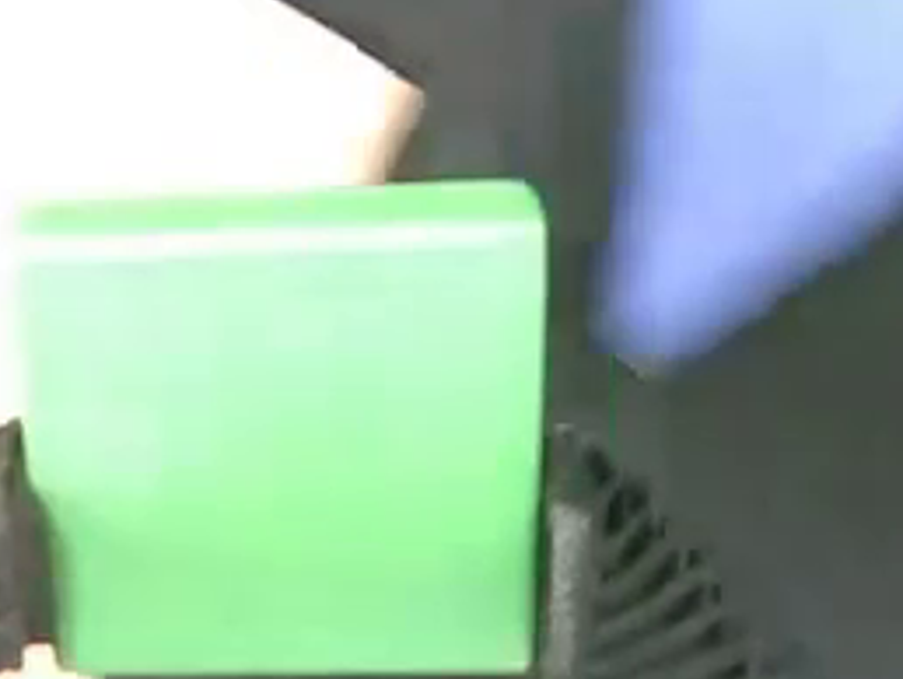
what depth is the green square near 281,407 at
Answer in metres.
0.121
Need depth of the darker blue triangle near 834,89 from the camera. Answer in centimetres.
17.3
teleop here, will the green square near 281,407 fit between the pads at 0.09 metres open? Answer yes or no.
Yes
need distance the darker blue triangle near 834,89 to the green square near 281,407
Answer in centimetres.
8.6
